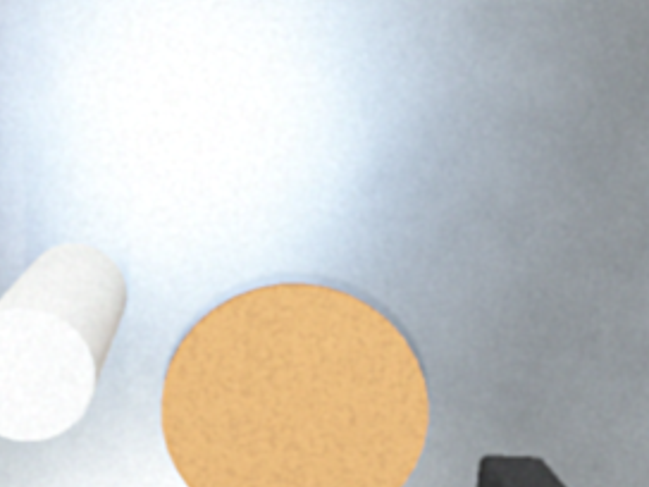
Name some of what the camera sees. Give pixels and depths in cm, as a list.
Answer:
- coaster (294, 409): 32.5 cm
- cylinder (44, 344): 22.8 cm

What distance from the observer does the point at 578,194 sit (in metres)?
0.324

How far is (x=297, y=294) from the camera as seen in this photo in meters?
0.317

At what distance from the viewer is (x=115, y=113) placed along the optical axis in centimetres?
30.2

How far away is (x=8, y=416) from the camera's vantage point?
9.08 inches

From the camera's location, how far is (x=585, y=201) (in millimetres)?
325
